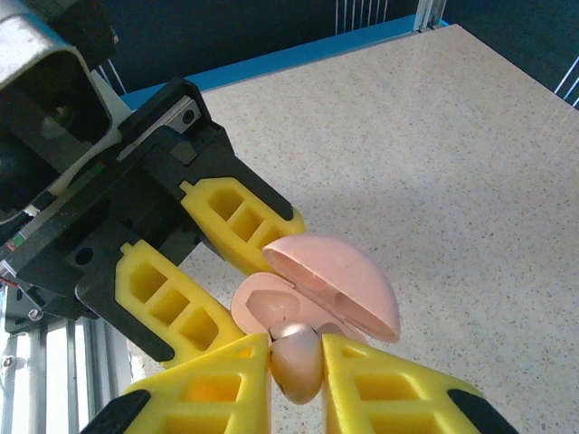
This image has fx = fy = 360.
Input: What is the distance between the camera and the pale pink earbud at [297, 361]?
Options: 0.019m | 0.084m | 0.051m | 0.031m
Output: 0.084m
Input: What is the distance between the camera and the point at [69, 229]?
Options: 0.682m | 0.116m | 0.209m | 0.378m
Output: 0.116m
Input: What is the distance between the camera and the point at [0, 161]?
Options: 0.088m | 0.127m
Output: 0.088m
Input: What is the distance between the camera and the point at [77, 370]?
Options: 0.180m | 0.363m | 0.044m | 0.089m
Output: 0.363m
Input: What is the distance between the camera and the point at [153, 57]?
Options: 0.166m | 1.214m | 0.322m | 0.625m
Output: 0.625m
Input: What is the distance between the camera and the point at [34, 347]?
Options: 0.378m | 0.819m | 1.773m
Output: 0.378m
